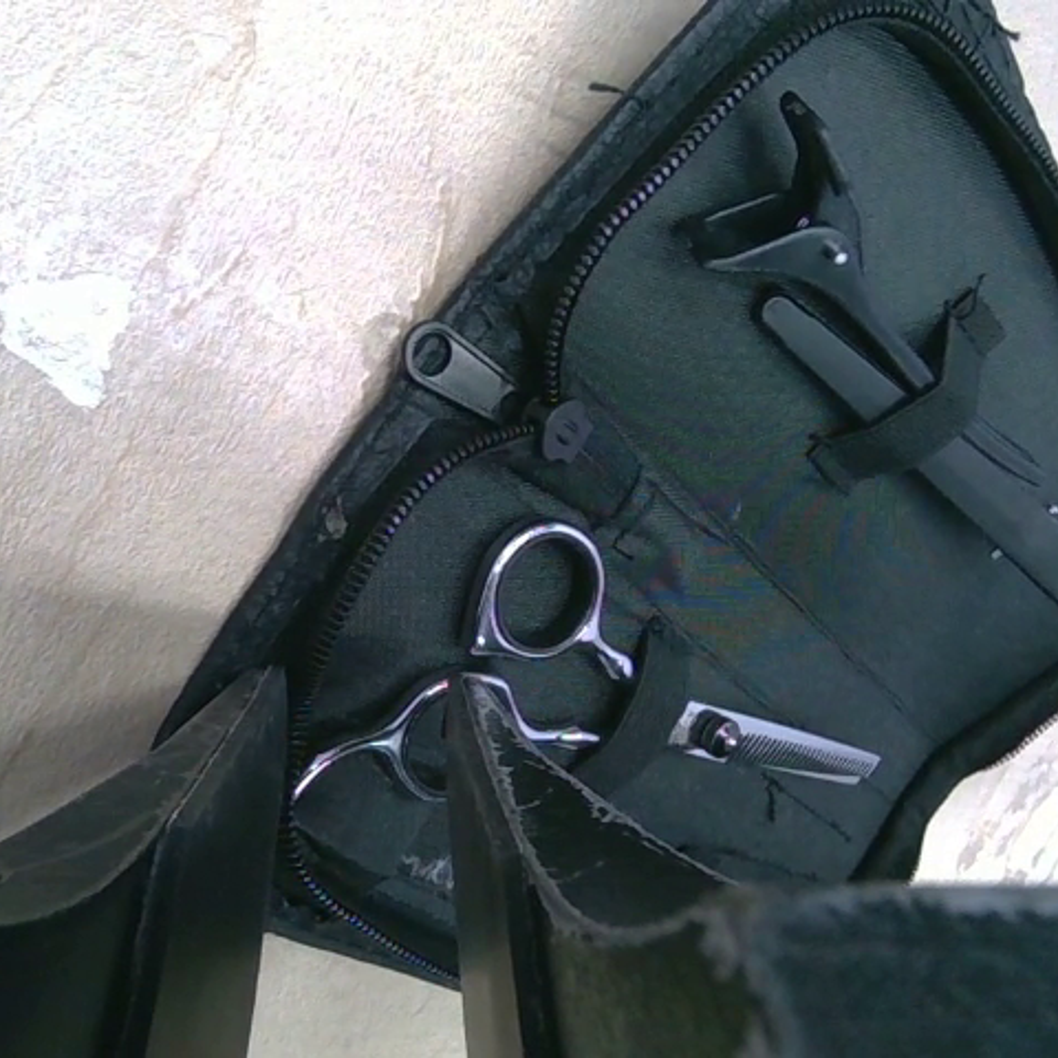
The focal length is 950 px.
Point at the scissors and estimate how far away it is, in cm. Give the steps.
Pixel: (492, 640)
Edge pixels: (550, 657), (573, 527)
Span in pixels = sqrt((573 - 550)**2 + (657 - 527)**2) = 132 px
True span ~ 2.4 cm
Distance = focal length * true span / span in pixels = 950 * 2.4 / 132 = 17.3 cm
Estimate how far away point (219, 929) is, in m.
0.09
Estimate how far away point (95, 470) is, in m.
0.13
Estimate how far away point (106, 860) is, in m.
0.08
